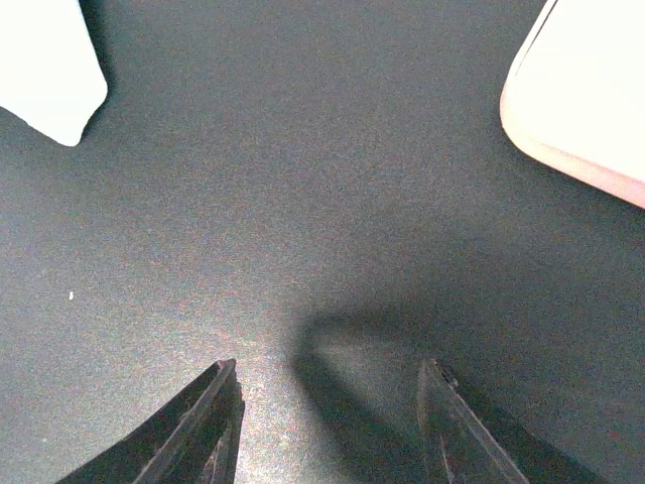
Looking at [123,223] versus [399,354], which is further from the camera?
[123,223]

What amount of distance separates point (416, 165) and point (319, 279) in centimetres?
4.2

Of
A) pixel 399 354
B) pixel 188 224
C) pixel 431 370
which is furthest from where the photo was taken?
pixel 188 224

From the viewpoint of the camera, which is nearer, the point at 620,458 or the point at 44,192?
the point at 620,458

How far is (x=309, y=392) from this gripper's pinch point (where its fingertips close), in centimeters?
1.8

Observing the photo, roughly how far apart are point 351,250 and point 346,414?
0.148 ft

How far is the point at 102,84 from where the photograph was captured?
14.0 centimetres

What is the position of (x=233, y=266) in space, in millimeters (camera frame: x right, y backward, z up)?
(-26, -122, -7)

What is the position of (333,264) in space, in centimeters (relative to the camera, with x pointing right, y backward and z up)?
(0.4, -11.3, -0.6)

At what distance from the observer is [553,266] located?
0.097 metres

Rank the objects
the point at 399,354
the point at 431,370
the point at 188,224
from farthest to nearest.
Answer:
the point at 188,224
the point at 399,354
the point at 431,370

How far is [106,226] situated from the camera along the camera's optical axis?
0.137m

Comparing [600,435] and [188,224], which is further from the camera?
[188,224]

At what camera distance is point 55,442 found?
134 mm

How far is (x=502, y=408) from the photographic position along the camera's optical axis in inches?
3.82

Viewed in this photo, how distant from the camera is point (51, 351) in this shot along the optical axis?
138 mm

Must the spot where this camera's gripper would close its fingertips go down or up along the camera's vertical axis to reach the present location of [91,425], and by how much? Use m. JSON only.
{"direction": "down", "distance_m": 0.027}

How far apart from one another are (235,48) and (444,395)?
120 mm

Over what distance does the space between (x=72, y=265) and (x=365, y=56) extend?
12.2cm

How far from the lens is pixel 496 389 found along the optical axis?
0.321ft

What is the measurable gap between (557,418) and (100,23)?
196mm

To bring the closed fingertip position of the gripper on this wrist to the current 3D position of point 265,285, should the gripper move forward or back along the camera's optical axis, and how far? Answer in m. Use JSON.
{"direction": "forward", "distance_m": 0.022}

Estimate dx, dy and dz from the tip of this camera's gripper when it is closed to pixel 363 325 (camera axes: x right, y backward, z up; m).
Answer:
(0.010, -0.013, 0.011)

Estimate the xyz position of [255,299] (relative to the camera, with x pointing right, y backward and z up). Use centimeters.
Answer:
(-1.9, -11.8, -1.7)

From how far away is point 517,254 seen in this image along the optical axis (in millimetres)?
100

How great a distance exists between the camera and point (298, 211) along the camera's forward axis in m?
0.117

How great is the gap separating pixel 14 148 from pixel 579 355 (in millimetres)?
203
